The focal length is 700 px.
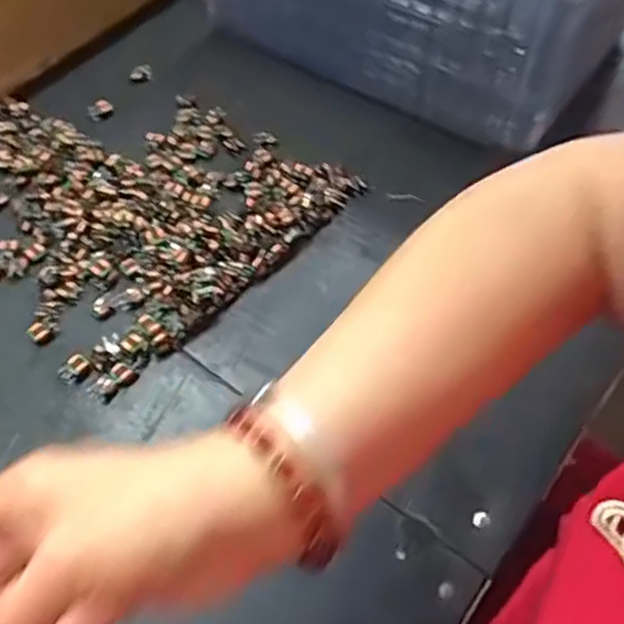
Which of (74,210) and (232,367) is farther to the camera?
(74,210)

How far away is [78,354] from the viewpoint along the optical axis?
0.479 meters

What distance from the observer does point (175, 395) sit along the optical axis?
1.564 feet

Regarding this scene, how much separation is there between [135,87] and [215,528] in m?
0.544

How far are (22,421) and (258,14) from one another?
433 mm

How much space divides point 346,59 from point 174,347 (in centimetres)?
31.0

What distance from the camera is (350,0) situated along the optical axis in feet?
1.929

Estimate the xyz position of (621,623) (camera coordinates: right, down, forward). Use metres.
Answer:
(0.102, 0.104, 0.253)

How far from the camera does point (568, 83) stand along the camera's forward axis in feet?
1.744

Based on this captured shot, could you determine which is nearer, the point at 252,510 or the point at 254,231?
the point at 252,510

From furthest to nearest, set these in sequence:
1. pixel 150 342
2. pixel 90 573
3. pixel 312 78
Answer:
pixel 312 78
pixel 150 342
pixel 90 573

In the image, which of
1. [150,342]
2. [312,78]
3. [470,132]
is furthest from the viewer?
[312,78]

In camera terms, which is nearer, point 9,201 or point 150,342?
point 150,342

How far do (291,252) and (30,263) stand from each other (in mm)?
206

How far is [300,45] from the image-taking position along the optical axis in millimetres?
645

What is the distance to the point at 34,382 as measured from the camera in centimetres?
47.2

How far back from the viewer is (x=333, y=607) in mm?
405

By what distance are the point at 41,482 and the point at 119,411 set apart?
0.244 m

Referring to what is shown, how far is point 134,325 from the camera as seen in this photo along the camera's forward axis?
50.2 cm

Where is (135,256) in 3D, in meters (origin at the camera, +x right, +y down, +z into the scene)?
(-0.139, -0.043, 0.531)

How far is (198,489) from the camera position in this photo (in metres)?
0.216

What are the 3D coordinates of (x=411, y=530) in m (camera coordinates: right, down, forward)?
(0.058, 0.132, 0.437)

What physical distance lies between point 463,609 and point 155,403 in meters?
0.226
